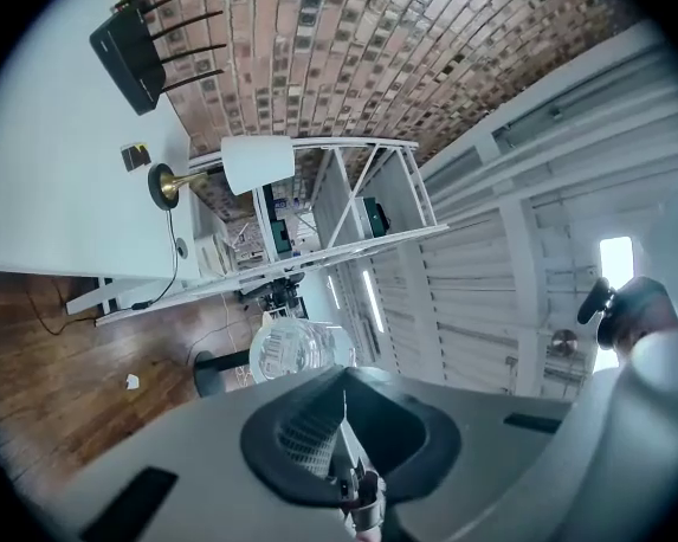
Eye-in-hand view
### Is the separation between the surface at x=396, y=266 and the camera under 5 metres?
yes

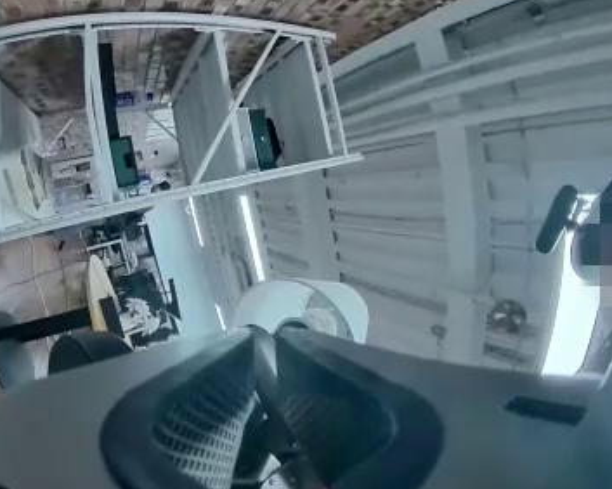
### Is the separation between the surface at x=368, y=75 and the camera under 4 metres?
yes

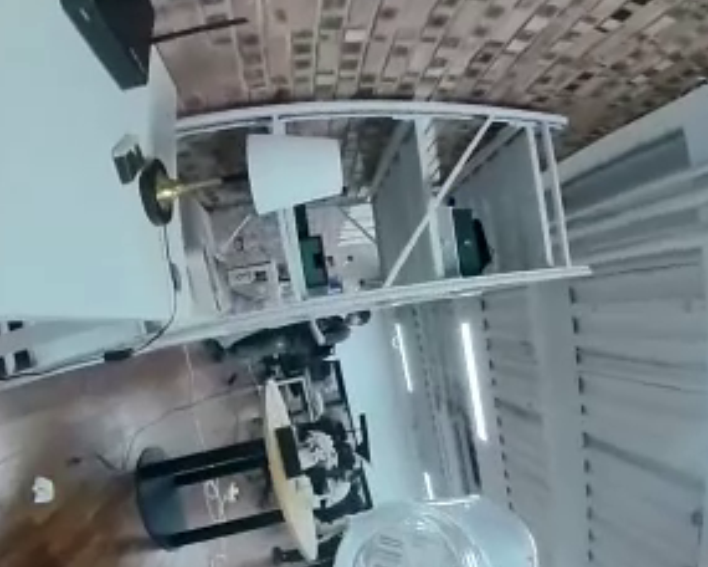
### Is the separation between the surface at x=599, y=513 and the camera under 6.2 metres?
yes

